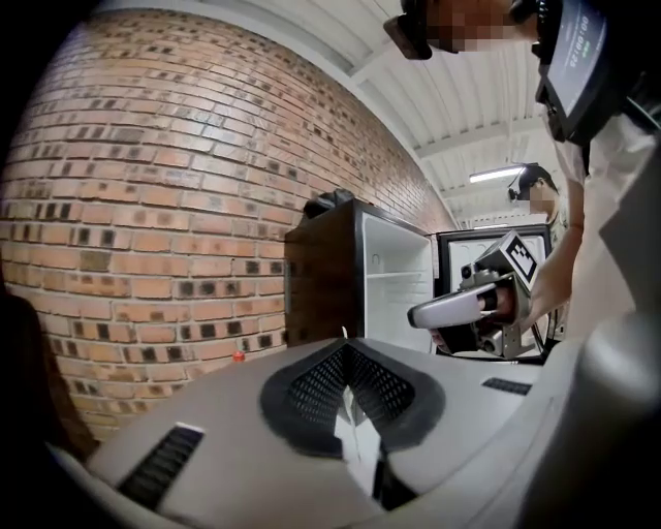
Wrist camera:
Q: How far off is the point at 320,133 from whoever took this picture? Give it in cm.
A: I'd estimate 63.6 centimeters.
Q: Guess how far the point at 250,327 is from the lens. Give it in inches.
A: Close to 16.4 inches.
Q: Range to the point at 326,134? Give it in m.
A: Somewhere near 0.666 meters.
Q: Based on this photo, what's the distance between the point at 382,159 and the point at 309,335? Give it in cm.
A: 124.4 centimeters or so.
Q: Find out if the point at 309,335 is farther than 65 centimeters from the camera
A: no
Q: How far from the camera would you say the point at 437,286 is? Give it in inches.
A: About 19.1 inches.
